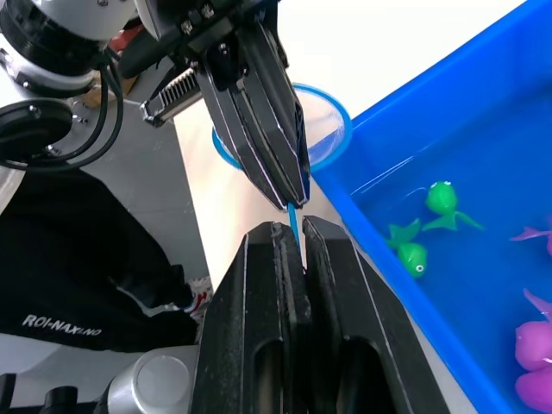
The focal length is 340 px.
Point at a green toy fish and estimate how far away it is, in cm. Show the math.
Location: (442, 200)
Endpoints: (452, 186), (453, 229)
Apparent size = sqrt((453 - 452)^2 + (229 - 186)^2) = 43 px
Physical size ≈ 2.8 cm
Depth = focal length * physical size / apparent size = 340 * 2.8 / 43 = 22.1 cm
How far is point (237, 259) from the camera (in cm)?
7.1
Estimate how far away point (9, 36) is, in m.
0.206
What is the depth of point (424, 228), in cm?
22.1
